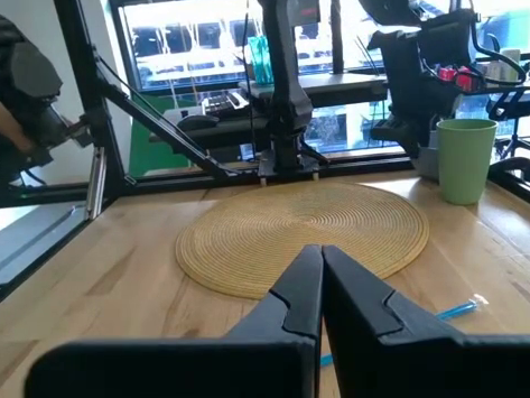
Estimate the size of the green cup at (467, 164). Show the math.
Real span ≈ 13.6 cm
Edge pixels: (467, 119), (467, 204)
Span in pixels = 204 − 119 = 85 px
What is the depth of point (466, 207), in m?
0.560
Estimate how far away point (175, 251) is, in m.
0.503
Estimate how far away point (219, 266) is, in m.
0.456
